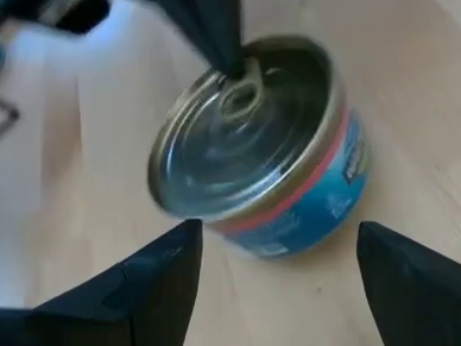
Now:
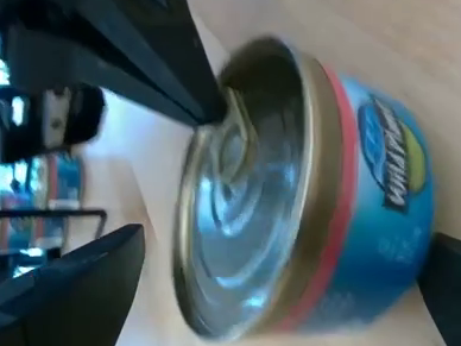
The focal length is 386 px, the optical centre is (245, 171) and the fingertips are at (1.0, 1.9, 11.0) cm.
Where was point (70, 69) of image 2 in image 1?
out of view
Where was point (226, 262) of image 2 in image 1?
[199, 171]
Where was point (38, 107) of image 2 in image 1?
out of view
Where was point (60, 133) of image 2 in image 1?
[57, 14]
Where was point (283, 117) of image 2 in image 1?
[292, 97]
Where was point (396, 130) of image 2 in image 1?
[361, 137]
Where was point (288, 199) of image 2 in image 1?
[280, 154]
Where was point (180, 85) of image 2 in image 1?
[228, 36]
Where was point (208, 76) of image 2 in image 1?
[238, 41]
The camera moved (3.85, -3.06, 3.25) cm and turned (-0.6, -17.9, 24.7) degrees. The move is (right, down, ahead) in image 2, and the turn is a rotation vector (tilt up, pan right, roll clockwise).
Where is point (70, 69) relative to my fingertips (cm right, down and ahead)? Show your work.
Match in image 1: out of view, so can't triangulate
Depth by eye: about 15.1 cm
Right of the camera = (x - centre x) * depth / focal length = (70 - 245) * 15.1 / 386 = -6.8 cm
Down from the camera = (y - centre y) * depth / focal length = (69 - 171) * 15.1 / 386 = -4.0 cm
Offset = (right, down, depth) - fingertips = (-6.8, -4.0, 15.1) - (1.0, 1.9, 11.0) = (-7.8, -5.9, 4.1) cm
Between the fingers? no
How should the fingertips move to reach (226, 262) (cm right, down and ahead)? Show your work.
Match in image 1: (199, 171)
Lens distortion: small
With the camera's turn undone = (199, 171) rotated by (0.6, 17.9, -24.7) degrees = (320, 160)
Disparity in y = 160 - 262 = -102 px
Pixels from centre = 160 - 171 = -11 px
Depth = (focal length * move down - pixels from centre * move ahead) / disparity = (386 * (-3.06) - (-11) * 3.25) / (-102) = (-1181.16 - (-35.75)) / (-102) = -1145.41 / (-102) = 11.2 cm
Right of the camera = (x - centre x) * depth / focal length = (226 - 245) * 11.2 / 386 = -0.6 cm
Down from the camera = (y - centre y) * depth / focal length = (262 - 171) * 11.2 / 386 = 2.6 cm
Offset = (right, down, depth) - fingertips = (-0.6, 2.6, 11.2) - (1.0, 1.9, 11.0) = (-1.6, 0.7, 0.2) cm
Between the fingers? yes
